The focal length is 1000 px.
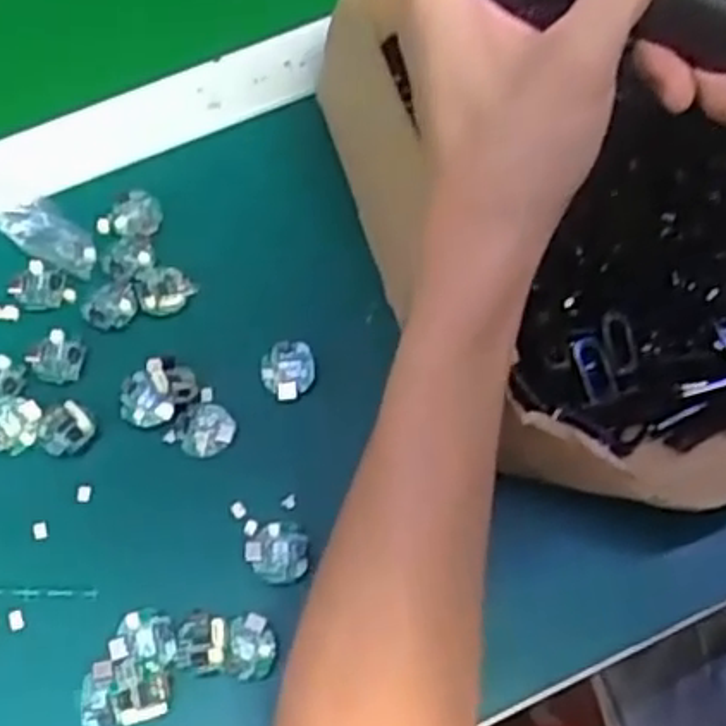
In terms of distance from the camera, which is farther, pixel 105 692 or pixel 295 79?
pixel 295 79

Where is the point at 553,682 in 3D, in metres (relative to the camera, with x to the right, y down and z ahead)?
(0.071, 0.119, 0.379)

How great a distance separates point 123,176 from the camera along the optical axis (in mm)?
482

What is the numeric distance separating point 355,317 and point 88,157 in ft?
0.510

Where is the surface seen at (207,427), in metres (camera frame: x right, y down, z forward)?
(-0.066, 0.027, 0.421)

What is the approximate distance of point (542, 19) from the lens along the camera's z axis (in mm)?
316

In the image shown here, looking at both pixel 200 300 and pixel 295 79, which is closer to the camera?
pixel 200 300

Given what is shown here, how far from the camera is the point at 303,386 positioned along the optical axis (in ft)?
1.405

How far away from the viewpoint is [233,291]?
1.482ft

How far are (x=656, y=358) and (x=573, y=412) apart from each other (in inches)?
1.72

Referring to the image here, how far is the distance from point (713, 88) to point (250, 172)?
21.9cm

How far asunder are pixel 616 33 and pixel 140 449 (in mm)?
246

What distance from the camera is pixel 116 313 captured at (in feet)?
1.444

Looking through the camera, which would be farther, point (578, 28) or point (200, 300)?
point (200, 300)

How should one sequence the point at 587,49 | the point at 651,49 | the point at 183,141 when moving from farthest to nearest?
the point at 183,141, the point at 651,49, the point at 587,49

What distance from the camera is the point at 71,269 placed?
45.0 cm

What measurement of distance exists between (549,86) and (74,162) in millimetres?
259

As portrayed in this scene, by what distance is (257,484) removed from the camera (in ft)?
1.350

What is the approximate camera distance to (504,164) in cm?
31.4

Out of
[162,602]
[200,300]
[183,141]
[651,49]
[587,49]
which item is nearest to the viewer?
[587,49]

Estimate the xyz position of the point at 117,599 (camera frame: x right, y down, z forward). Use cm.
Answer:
(-9.7, 9.4, 39.3)

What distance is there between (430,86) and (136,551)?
216 millimetres

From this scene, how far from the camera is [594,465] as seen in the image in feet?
1.234
